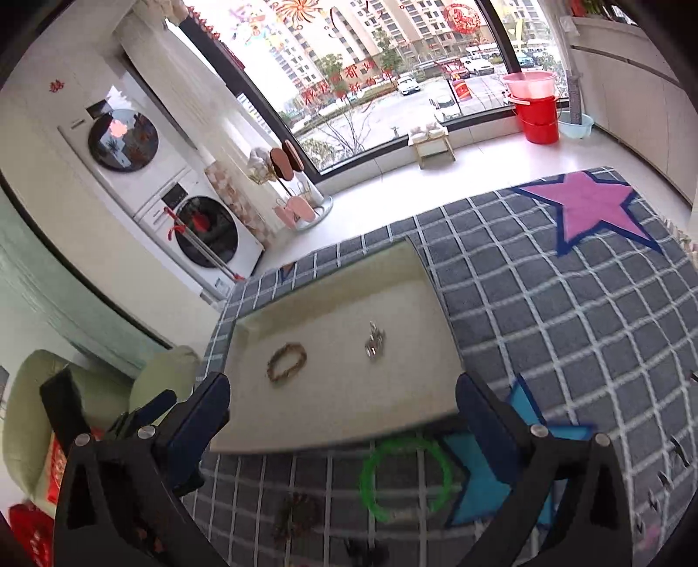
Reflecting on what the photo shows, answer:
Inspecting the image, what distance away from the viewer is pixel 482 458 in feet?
0.518

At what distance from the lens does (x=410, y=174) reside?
5.330ft

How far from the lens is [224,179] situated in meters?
1.600

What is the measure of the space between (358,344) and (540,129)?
5.847ft

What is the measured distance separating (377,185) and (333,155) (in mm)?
455

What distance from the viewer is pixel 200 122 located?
56.62 inches

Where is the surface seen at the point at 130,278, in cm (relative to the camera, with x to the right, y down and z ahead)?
(-82.0, -7.4, 80.2)

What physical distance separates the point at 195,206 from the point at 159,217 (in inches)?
11.42

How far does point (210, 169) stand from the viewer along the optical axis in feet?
5.029

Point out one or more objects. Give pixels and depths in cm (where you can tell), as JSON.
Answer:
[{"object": "silver pendant", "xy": [374, 343], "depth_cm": 27.3}, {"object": "green ring", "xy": [371, 462]}, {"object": "tray", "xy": [332, 432], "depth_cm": 23.8}, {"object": "rug", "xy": [545, 327], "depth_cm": 18.9}]

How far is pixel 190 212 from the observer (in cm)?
141.1

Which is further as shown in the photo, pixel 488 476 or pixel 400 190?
pixel 400 190

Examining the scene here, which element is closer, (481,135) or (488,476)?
(488,476)

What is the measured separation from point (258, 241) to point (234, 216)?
0.273m

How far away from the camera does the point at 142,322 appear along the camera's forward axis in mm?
819

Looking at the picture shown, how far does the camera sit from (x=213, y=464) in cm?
27.9

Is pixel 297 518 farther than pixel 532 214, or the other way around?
pixel 532 214

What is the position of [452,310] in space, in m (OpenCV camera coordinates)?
(0.113, 0.013, 0.258)
